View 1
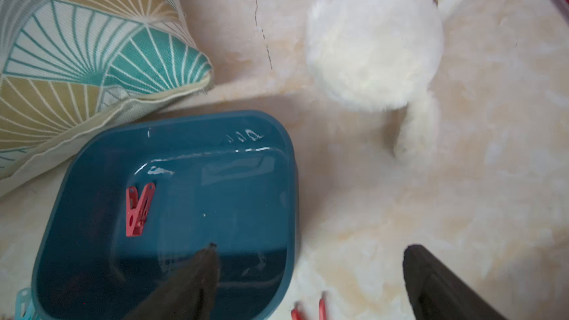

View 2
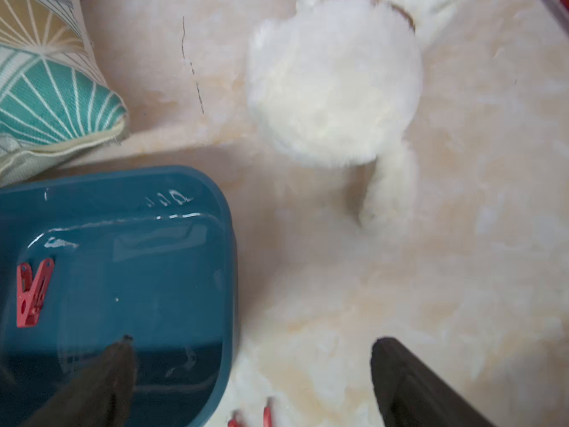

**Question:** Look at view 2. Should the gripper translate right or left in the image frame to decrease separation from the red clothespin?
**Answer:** Left

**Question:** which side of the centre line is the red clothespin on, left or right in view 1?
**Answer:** Left

